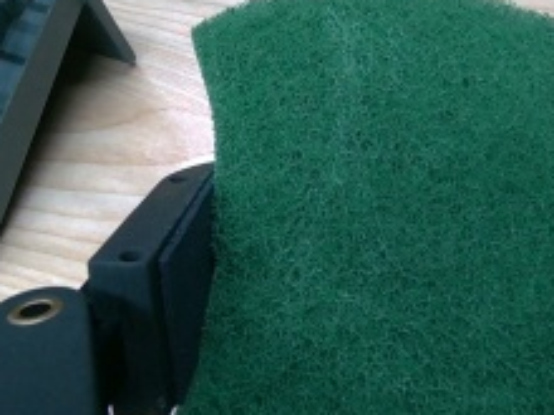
Query: is the camera less than 5.1 cm away from the green scouring sponge @ x=399, y=247
Reply YES or NO.
Result: NO.
Query: In the actual world, the surface at x=190, y=129 is how far from the green scouring sponge @ x=399, y=247? Round it. Tell me briefly.
Result: Somewhere around 13 cm.
Query: Checking: how far is the surface at x=331, y=290 from my camera right now? Round it. Tell me briefly.
Result: Approximately 8 cm.
Query: What's the distance to the surface at x=343, y=212 from the camera position? Round it. Tell me briefly.
Result: It's about 8 cm away.
Query: Which of the surface at x=396, y=280 and the surface at x=190, y=129 is at the front, depth-wise? Tell me briefly.
Result: Closer: the surface at x=396, y=280
Query: Checking: how far is the surface at x=162, y=300 from my camera right now? Round it. Tell me briefly.
Result: 7 cm or so.
Query: What's the distance from my viewpoint to the surface at x=429, y=44? Round it. Tell me briefly.
Result: About 8 cm from the camera.
